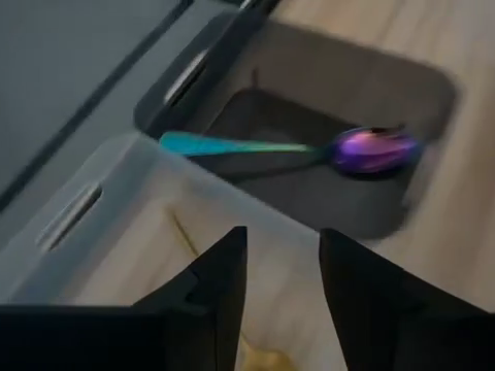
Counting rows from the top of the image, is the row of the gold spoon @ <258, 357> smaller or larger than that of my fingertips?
Larger
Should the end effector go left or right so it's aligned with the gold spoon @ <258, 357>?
Left
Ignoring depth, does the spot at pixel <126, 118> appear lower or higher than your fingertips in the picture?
Higher
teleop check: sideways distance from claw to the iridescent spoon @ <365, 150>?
Right: 0.074 meters
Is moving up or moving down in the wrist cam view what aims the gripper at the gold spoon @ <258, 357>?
Down
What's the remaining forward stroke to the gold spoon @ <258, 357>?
0.076 meters
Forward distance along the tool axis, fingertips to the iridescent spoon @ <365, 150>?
0.163 meters
